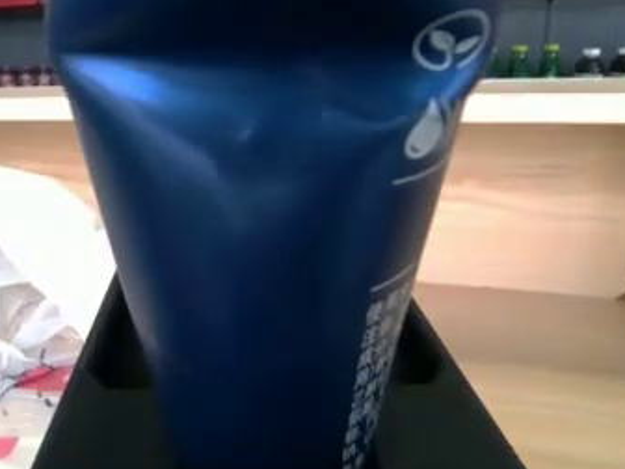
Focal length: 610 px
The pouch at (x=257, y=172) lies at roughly five centimetres from the camera.
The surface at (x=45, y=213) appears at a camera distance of forty centimetres.
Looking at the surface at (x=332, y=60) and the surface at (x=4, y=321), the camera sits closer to the surface at (x=332, y=60).
